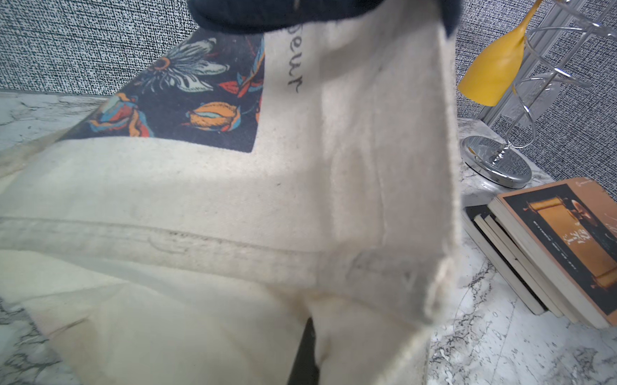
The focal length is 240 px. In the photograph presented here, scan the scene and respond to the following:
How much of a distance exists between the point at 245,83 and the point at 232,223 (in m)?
0.070

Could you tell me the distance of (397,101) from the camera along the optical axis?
62mm

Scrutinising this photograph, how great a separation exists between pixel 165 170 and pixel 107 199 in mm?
26

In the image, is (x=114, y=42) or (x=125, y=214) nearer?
(x=125, y=214)

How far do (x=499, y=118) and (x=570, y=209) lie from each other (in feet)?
1.332

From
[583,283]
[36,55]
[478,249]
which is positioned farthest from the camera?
[36,55]

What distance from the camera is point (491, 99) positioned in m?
0.441

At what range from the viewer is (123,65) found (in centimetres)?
40.7

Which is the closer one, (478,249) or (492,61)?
(478,249)

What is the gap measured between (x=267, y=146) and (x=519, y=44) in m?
0.520

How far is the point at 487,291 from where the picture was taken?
0.912 ft

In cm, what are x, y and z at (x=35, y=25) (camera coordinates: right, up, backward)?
(-38.9, 22.4, -35.1)

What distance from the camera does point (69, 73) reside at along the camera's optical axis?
0.393 meters

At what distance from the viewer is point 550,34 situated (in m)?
0.550

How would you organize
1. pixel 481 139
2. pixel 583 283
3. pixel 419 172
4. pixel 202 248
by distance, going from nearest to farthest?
1. pixel 419 172
2. pixel 202 248
3. pixel 583 283
4. pixel 481 139

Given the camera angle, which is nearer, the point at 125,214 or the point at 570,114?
the point at 125,214

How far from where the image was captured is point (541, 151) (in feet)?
1.920

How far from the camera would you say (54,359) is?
0.569ft

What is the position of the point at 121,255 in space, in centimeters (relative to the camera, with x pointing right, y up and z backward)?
(-7.1, -2.3, -9.2)

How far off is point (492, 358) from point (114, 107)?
36.2 centimetres

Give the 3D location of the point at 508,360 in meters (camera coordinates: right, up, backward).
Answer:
(0.203, -0.159, -0.231)

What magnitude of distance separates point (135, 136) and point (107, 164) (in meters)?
0.016

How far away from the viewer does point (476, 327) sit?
0.248 metres
